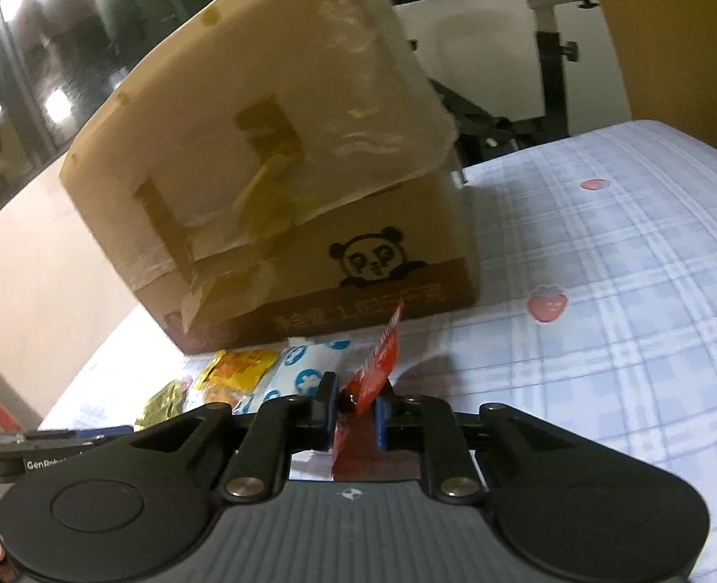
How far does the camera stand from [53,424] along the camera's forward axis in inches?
14.89

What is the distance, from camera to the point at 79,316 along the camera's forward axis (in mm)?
939

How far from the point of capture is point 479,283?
0.229m

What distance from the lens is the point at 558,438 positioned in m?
0.068

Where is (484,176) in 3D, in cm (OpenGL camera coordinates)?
(14.2, 13.0, -38.2)

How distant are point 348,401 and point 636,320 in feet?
0.485

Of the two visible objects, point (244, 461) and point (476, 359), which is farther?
point (476, 359)

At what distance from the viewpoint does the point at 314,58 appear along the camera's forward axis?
0.148 meters

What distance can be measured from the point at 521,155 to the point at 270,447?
17.06 inches

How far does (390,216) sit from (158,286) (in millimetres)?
216

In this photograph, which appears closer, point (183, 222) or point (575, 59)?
point (183, 222)

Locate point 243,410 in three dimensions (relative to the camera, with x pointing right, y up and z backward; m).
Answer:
(-0.077, -0.080, -0.228)

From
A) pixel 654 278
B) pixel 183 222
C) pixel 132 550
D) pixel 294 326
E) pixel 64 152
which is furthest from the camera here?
pixel 64 152

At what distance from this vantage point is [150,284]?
28.8 cm

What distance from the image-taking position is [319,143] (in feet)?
0.578

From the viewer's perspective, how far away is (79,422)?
33.4 centimetres

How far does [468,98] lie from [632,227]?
1191 millimetres

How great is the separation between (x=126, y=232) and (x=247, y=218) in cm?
15.2

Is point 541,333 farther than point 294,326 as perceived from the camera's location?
No

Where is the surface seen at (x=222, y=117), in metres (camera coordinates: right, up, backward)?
(-0.075, 0.096, -0.175)

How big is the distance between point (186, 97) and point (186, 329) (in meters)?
0.148

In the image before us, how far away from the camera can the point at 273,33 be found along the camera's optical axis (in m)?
0.141

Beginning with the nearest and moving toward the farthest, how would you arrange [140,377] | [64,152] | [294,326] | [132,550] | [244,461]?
[132,550] → [244,461] → [294,326] → [140,377] → [64,152]
